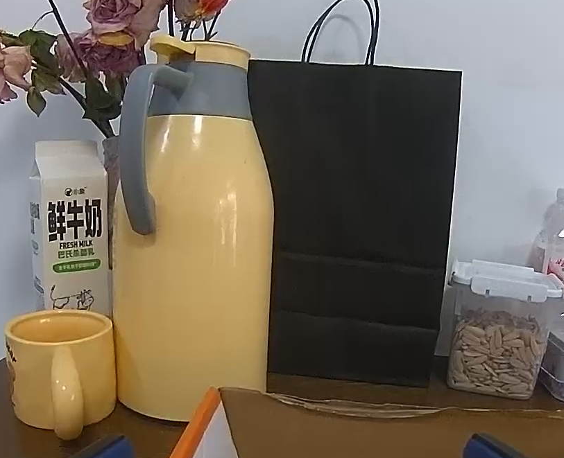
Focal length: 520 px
I need to know: is the point at 457,95 nearer the camera than the point at 10,418 is?
Answer:
No.
Please give distance of the yellow thermos at 193,264 from the point at 221,364. Answer in a sentence.
Answer:
The real-world distance between the yellow thermos at 193,264 and the point at 221,364 is approximately 8.6 centimeters.
As seen in the photo, which lies farther from the camera: the point at 416,198 or the point at 35,332? Answer in a sentence.
Answer:
Looking at the point at 416,198 and the point at 35,332, the one further back is the point at 416,198.
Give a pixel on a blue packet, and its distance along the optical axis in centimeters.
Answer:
I'd need a view that shows the blue packet, and this one doesn't.
